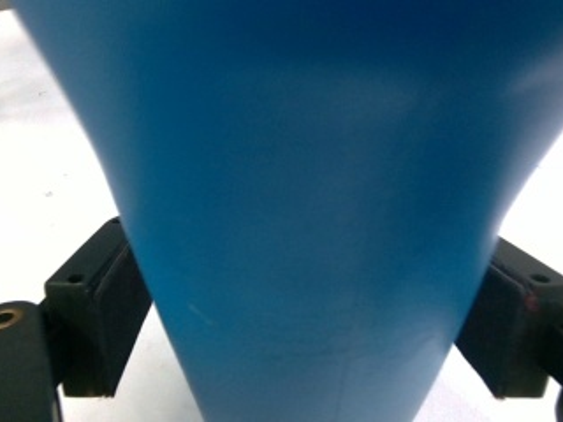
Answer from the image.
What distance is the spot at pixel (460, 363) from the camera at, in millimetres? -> 161
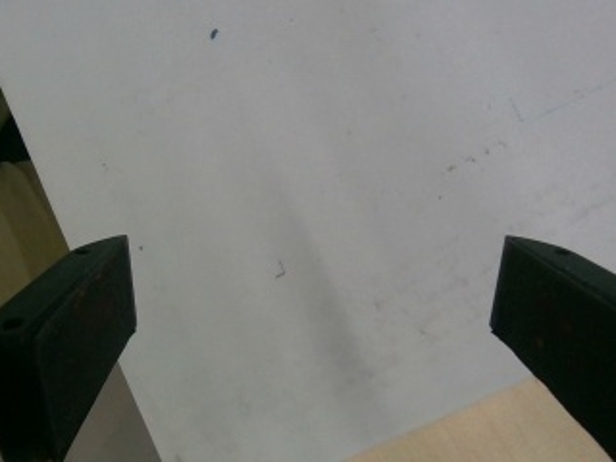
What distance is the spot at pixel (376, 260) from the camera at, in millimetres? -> 227
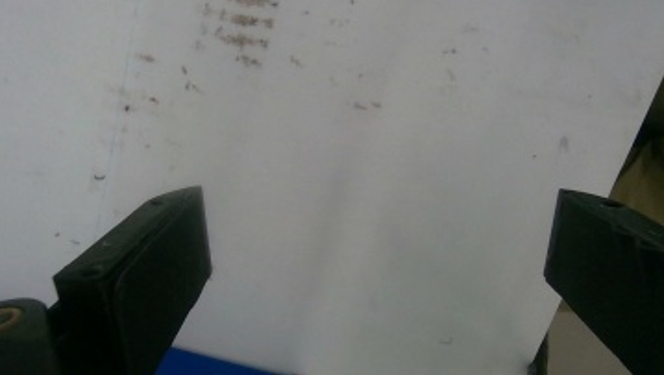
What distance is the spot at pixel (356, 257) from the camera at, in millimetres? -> 255
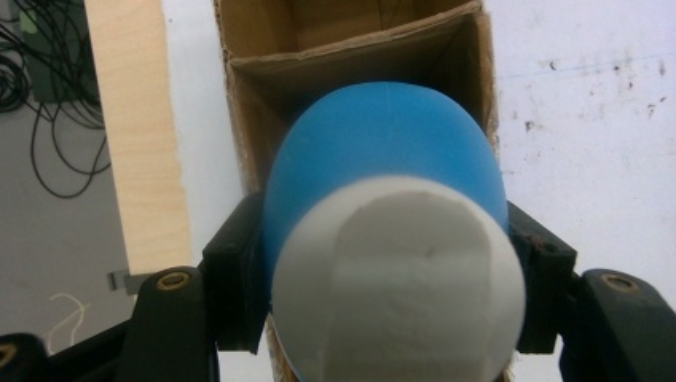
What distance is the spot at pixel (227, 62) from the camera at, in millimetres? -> 133
